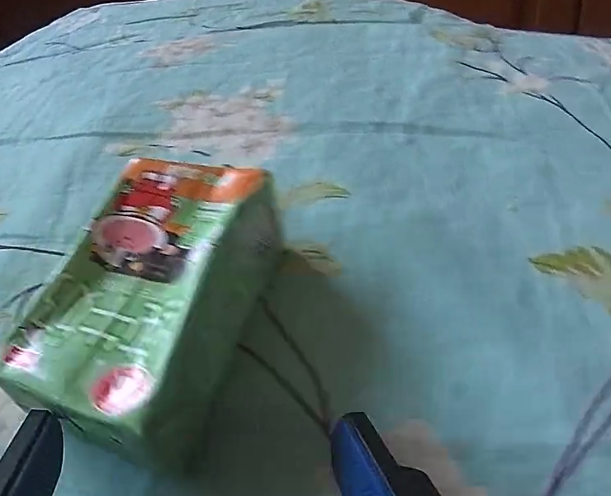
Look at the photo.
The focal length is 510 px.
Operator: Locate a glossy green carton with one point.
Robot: x=143, y=316
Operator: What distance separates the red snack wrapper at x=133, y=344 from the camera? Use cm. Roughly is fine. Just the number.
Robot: No red snack wrapper in view.
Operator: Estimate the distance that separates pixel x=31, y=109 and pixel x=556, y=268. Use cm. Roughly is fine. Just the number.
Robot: 27
